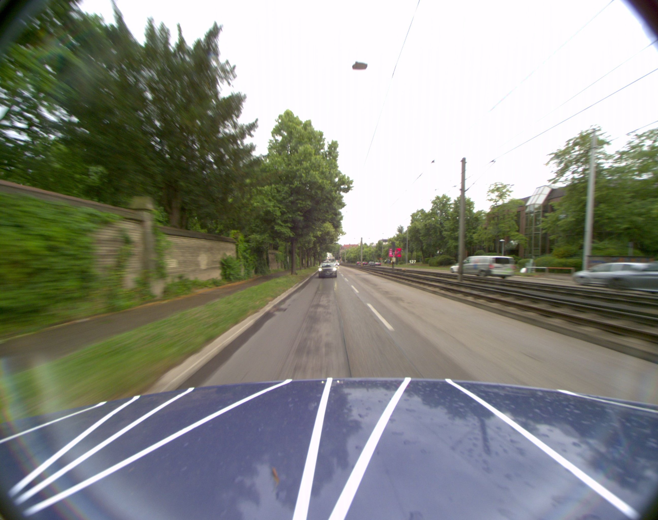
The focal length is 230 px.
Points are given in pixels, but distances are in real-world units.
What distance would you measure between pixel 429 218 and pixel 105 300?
5306cm

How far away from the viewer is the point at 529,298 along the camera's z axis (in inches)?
350

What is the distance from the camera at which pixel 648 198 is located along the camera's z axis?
83.0ft

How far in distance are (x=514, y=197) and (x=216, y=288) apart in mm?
38617

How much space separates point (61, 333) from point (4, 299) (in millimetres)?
1049

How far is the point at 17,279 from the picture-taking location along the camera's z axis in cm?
422

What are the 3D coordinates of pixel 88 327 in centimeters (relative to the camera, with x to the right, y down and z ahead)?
(-535, 143, 512)

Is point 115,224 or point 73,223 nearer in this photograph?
point 73,223

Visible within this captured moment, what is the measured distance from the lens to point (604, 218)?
21.1 metres

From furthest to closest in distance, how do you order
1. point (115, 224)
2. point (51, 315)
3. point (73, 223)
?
1. point (115, 224)
2. point (73, 223)
3. point (51, 315)

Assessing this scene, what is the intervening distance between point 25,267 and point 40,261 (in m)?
0.24

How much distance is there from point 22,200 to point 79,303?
2.36 m

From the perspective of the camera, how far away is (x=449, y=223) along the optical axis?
4482 cm

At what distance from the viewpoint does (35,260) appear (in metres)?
4.40

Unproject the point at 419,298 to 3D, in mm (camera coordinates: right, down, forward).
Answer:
(3829, 1558, 9961)

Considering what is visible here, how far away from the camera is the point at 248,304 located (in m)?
7.62

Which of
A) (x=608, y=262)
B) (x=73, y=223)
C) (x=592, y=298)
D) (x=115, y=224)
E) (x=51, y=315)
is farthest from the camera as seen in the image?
(x=608, y=262)

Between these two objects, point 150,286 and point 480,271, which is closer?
point 150,286

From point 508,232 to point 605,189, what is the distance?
1165 centimetres

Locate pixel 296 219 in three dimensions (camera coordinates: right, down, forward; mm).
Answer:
(-2515, -3175, 16974)

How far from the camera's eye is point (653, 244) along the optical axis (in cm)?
2338

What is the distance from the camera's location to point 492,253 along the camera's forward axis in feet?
137

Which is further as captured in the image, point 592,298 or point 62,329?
point 592,298
